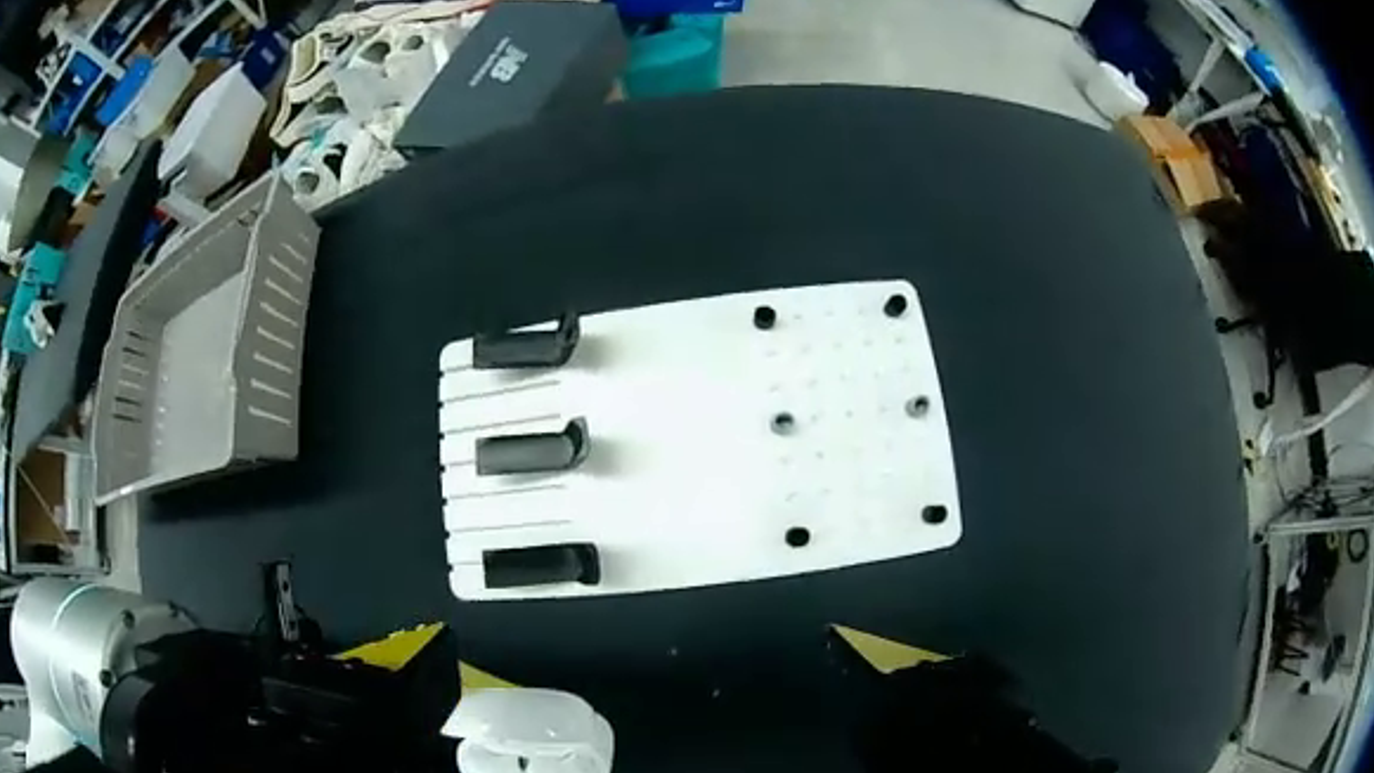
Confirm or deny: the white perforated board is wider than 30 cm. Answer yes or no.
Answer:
No
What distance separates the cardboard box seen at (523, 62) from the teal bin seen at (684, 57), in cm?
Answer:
54.7 cm
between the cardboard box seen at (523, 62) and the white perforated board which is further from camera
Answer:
The cardboard box
